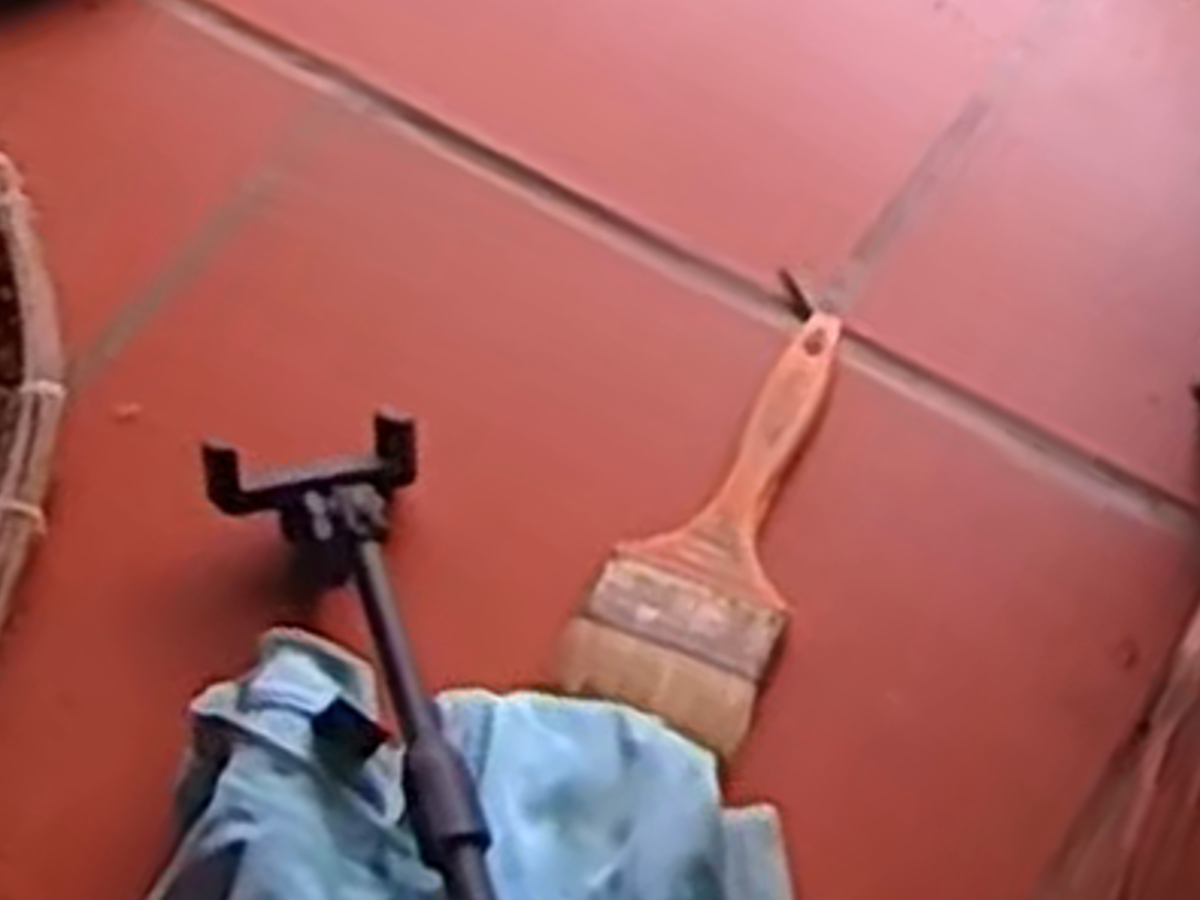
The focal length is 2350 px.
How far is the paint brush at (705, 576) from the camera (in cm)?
82.8
